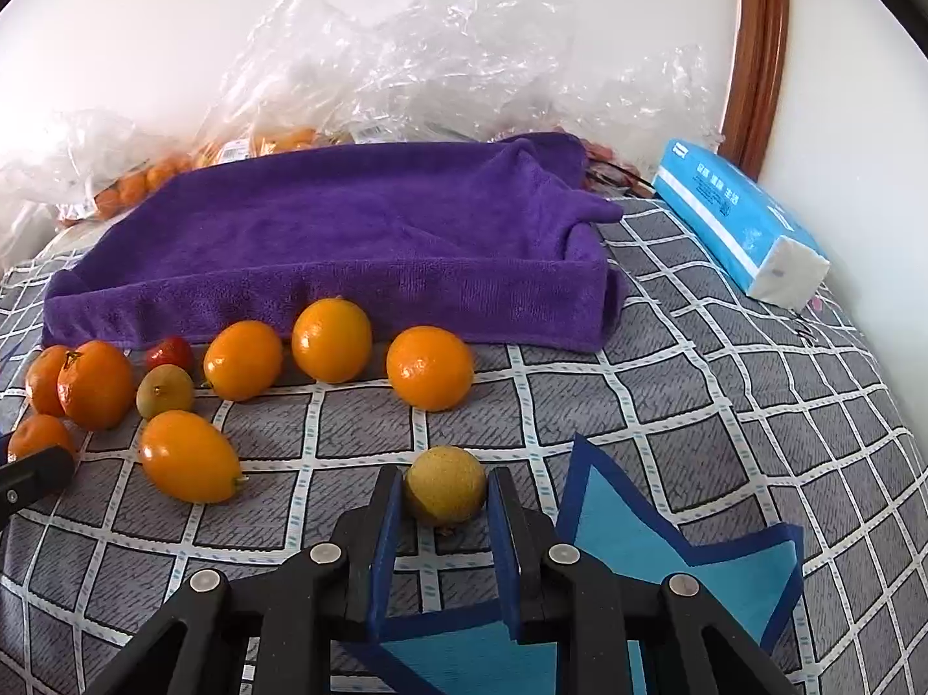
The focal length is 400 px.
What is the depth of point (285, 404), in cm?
15.4
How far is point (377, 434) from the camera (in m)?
0.146
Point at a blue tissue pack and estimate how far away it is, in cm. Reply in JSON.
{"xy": [739, 222], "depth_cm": 20.5}
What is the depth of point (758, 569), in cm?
9.6
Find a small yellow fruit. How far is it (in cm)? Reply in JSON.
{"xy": [445, 485], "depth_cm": 10.9}
